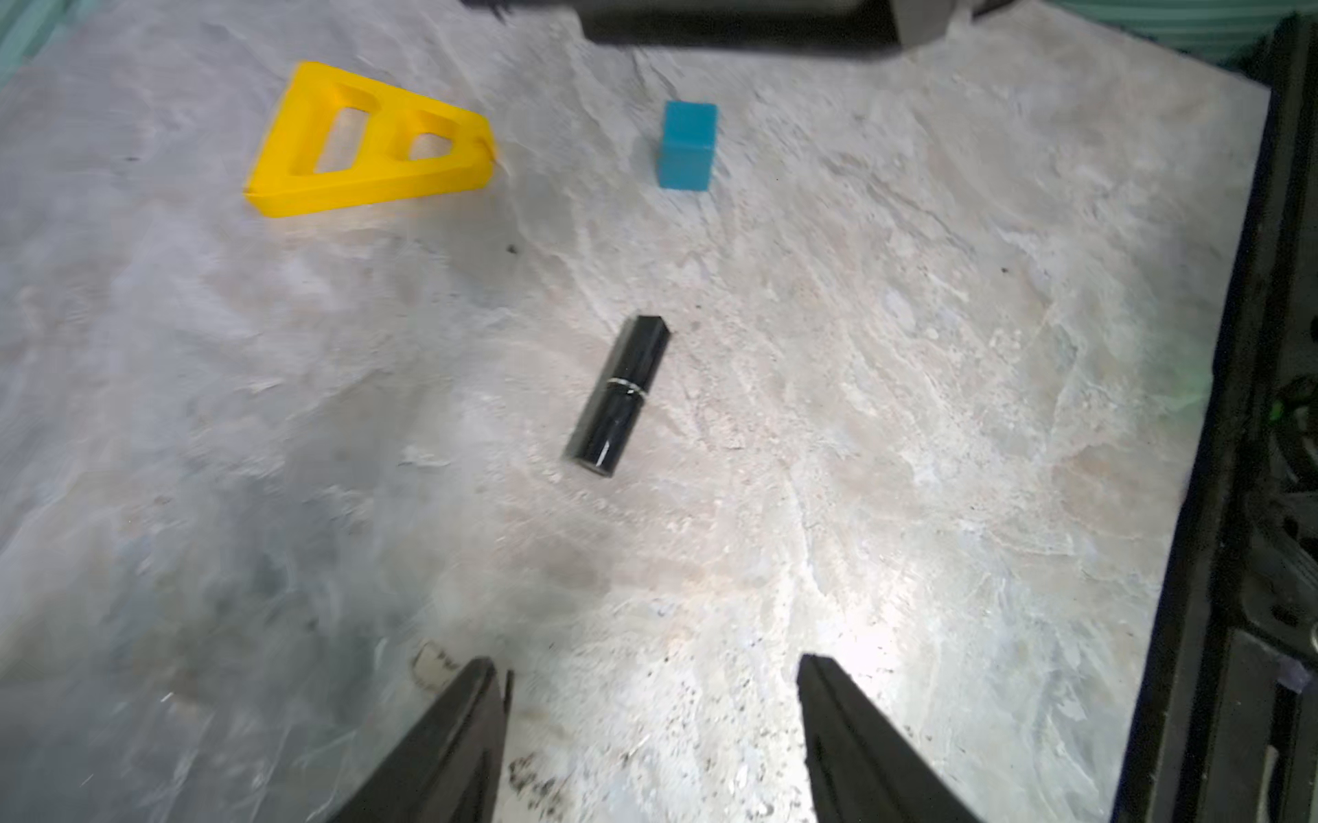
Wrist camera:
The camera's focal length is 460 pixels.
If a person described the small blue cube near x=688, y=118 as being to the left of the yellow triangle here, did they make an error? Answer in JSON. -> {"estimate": "yes"}
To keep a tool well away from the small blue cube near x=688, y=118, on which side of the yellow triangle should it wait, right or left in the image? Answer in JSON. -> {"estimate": "left"}
